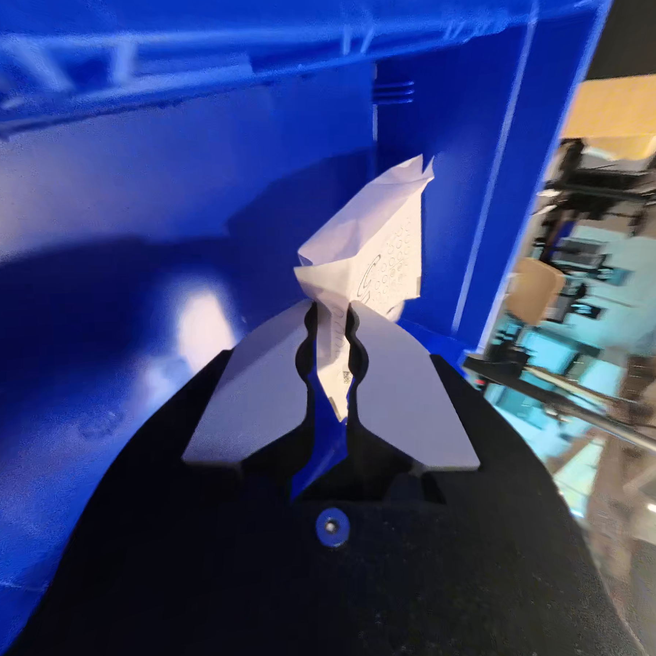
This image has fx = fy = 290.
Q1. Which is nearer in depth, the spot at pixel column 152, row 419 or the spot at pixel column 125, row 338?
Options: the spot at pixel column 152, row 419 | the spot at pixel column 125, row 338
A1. the spot at pixel column 152, row 419

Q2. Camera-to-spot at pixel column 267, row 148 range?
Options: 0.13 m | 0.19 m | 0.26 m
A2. 0.13 m

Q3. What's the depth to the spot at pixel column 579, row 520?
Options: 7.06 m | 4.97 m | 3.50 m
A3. 4.97 m

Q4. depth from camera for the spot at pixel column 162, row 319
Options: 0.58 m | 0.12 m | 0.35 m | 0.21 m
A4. 0.12 m

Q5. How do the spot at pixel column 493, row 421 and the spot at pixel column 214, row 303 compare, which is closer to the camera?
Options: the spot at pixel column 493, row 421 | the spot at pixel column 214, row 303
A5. the spot at pixel column 493, row 421

